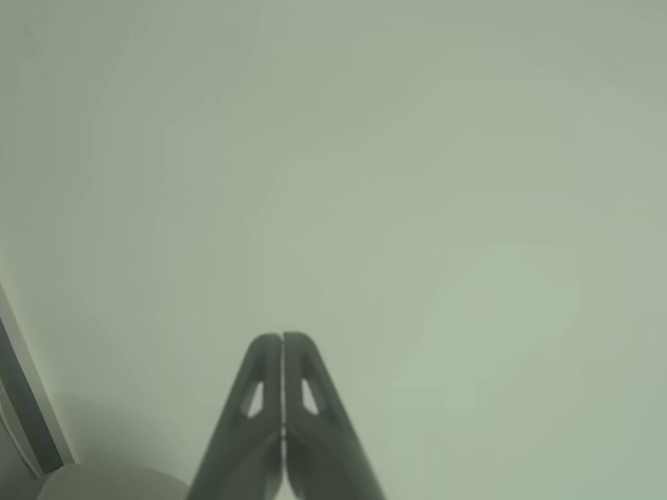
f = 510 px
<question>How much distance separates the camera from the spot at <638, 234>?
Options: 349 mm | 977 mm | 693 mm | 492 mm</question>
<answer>693 mm</answer>
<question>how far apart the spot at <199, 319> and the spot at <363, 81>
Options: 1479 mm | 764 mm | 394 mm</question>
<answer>394 mm</answer>
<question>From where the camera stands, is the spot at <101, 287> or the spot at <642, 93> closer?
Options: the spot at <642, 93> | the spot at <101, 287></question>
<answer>the spot at <642, 93></answer>
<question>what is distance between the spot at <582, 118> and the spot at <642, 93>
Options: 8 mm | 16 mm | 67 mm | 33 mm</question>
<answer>67 mm</answer>
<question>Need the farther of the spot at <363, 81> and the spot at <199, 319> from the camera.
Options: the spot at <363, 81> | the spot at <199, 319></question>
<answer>the spot at <199, 319></answer>
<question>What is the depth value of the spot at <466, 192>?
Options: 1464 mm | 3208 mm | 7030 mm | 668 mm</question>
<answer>668 mm</answer>
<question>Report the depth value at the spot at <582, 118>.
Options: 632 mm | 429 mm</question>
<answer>632 mm</answer>
